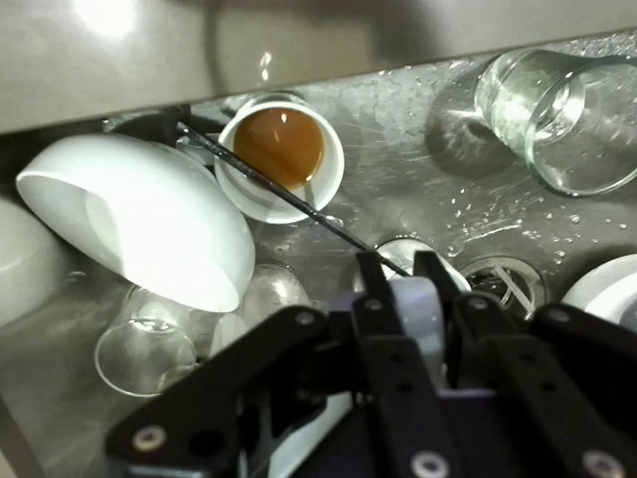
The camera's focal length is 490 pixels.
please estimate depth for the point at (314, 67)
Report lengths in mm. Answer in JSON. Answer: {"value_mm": 196}
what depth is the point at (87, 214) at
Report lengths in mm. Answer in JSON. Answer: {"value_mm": 375}
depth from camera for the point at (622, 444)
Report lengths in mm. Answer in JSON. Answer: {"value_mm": 75}
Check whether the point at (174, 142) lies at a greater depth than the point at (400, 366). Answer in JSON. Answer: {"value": true}
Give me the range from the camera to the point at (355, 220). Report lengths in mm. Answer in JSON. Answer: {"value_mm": 437}
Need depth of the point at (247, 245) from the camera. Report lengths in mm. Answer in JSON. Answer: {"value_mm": 321}
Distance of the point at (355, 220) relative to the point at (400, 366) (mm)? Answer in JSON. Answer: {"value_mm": 346}
